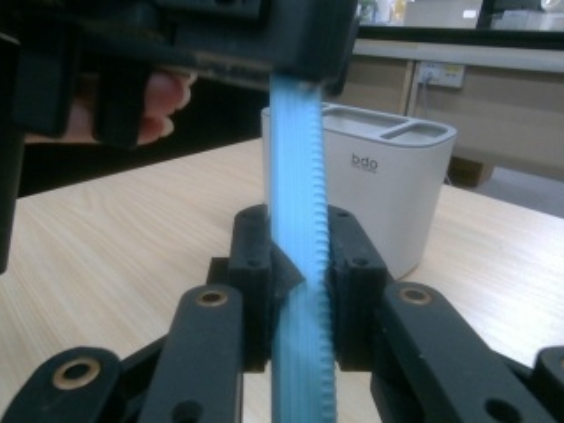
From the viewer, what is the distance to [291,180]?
0.299ft

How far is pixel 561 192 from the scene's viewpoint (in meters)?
2.064

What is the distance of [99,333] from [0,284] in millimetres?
107

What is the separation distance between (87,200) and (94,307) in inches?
7.44

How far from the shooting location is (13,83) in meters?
0.131

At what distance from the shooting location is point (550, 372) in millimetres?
58

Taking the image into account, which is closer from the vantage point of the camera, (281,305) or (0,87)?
(281,305)

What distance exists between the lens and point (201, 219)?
38.4 centimetres

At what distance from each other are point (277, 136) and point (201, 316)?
0.155 ft

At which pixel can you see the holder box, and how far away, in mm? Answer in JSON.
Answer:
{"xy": [376, 185], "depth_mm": 268}

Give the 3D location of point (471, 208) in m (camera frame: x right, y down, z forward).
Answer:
(0.204, -0.003, 0.428)

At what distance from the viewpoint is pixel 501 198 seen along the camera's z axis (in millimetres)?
1983

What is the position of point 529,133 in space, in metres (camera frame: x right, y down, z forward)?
(0.854, -0.272, 1.379)

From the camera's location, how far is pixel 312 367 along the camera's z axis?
79mm

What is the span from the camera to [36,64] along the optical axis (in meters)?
0.099

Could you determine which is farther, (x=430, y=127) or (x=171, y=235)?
(x=171, y=235)

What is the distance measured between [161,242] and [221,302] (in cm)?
29.0

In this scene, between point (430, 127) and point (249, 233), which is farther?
point (430, 127)

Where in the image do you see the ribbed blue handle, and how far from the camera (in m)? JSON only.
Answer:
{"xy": [295, 177], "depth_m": 0.091}
